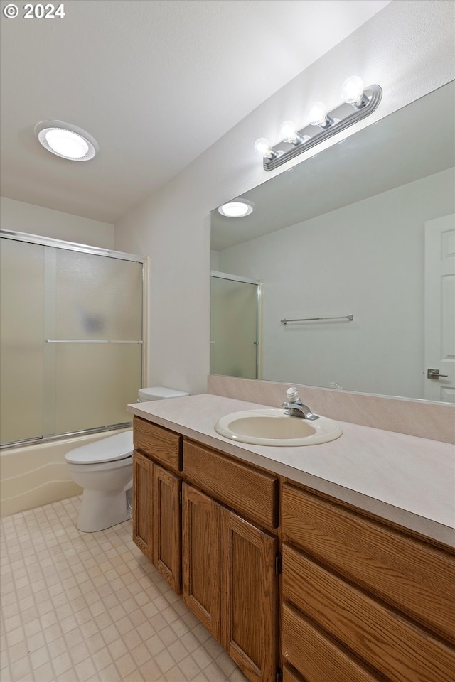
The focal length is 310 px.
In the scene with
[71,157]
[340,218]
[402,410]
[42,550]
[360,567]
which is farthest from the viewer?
[71,157]

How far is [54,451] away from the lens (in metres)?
2.29

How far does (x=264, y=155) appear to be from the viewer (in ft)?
5.13

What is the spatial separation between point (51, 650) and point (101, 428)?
1.55 metres

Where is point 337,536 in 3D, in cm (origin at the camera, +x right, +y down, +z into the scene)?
(25, 44, 70)

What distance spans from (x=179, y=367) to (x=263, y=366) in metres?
0.83

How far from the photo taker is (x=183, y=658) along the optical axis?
1118mm

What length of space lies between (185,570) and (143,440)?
56cm

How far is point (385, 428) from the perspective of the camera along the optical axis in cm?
115

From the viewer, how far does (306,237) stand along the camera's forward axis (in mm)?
1466

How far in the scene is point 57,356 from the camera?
2404mm

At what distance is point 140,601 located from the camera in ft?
4.49

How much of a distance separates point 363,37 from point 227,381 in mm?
1657

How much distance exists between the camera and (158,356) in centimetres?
253

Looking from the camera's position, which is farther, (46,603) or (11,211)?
(11,211)

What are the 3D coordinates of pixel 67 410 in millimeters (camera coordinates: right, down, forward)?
(-1255, 548, 2434)

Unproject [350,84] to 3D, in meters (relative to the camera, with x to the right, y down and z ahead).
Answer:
(0.46, -0.96, 1.17)

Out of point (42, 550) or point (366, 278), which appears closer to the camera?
point (366, 278)

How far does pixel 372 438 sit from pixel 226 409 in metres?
0.69

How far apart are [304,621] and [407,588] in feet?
1.09

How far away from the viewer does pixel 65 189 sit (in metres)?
2.52

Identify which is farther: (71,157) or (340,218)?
(71,157)

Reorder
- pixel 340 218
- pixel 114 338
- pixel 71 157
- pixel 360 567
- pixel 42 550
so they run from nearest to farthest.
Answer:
pixel 360 567 < pixel 340 218 < pixel 42 550 < pixel 71 157 < pixel 114 338
